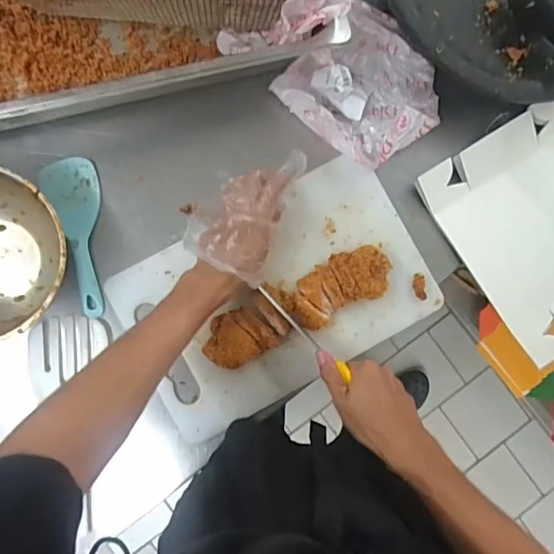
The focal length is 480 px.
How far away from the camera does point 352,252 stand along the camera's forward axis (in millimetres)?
592

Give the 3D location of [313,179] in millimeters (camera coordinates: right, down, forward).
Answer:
(45, -122, 604)

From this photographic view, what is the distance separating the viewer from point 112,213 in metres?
0.599

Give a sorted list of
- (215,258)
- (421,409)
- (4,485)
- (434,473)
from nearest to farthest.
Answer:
(4,485)
(434,473)
(215,258)
(421,409)

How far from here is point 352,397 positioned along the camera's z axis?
1.689 feet

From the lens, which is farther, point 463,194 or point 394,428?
point 463,194

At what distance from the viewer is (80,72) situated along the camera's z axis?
1.940ft

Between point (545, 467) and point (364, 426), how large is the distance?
1.239 meters

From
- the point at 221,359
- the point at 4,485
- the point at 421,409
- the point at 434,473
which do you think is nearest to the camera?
the point at 4,485

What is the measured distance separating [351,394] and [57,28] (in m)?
0.558

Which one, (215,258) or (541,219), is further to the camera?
(541,219)

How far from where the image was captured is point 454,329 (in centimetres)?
143.4

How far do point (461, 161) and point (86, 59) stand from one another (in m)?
0.481

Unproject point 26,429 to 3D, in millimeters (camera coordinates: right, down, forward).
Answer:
(-186, 113, 359)

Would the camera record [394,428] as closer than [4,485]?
No

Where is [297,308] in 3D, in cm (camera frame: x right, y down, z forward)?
(2.5, 3.8, 59.1)

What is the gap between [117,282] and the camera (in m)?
0.593

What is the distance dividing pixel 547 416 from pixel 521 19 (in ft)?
3.234

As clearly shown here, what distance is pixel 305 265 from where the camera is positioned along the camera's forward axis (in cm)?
60.4

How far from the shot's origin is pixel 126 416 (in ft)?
1.335

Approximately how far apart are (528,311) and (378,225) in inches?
8.49

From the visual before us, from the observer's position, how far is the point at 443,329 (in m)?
1.441

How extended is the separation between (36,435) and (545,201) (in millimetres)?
623
